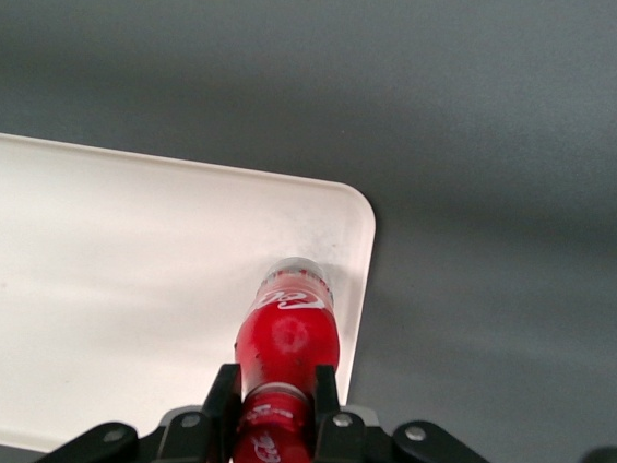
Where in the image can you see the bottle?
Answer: (287, 342)
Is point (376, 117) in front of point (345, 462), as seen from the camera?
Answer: No.
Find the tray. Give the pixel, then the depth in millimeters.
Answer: (108, 276), 350 millimetres
